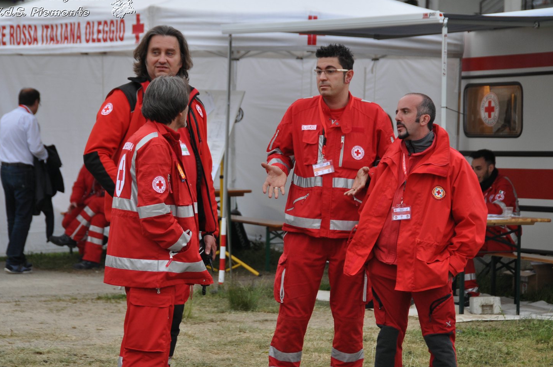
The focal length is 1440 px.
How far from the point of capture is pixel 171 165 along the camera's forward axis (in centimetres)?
719

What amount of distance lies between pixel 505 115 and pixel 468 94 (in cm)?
84

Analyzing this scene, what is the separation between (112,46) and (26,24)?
1.41 metres

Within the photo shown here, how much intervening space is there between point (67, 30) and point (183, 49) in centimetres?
867

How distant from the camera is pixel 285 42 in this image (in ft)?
56.5

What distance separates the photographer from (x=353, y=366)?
341 inches

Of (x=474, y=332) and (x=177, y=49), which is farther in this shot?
(x=474, y=332)

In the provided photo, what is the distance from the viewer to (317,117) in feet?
29.3

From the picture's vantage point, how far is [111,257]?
7.21 metres

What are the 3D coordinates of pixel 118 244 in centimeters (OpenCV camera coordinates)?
(-78, 30, 714)

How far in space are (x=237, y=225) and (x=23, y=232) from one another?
14.1 feet

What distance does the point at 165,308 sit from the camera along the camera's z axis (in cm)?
710

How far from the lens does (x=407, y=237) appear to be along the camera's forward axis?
7982mm

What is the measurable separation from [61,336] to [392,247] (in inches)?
195

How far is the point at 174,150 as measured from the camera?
24.3ft

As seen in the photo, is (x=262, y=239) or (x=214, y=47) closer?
(x=214, y=47)

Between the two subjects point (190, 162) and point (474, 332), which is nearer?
point (190, 162)

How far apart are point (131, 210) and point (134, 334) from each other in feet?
1.99

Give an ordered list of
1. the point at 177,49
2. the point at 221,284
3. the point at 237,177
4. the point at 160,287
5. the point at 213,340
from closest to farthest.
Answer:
the point at 160,287
the point at 177,49
the point at 213,340
the point at 221,284
the point at 237,177

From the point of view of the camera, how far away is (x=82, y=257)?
817 inches

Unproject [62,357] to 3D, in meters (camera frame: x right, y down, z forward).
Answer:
(-1.62, 1.32, 10.91)

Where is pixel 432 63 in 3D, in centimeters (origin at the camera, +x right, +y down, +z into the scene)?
(237, -182, 2185)

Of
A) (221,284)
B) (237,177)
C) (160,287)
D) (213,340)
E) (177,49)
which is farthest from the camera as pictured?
(237,177)
